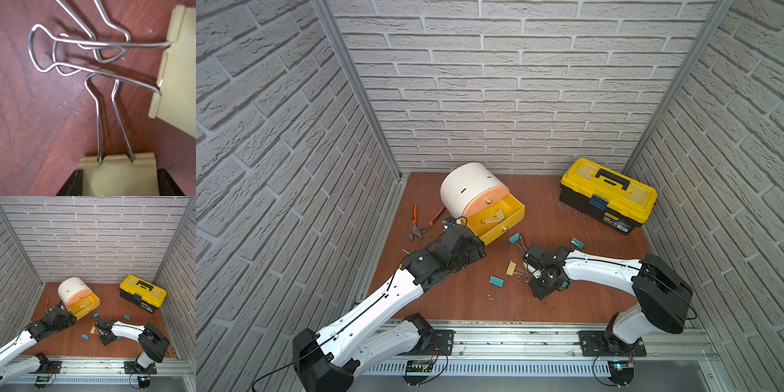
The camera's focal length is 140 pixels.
- From this vantage point, how far off is the pale yellow clip at pixel column 118, row 183? Report lengths in m. Leave out the unit.
= 0.084
- Estimate the distance from the camera to the spot at pixel column 173, row 111. Report lengths in m. Leave out the unit.
= 0.064
- Report the depth value at the spot at pixel column 37, row 49. Report lengths in m. Leave out the unit.
= 0.081
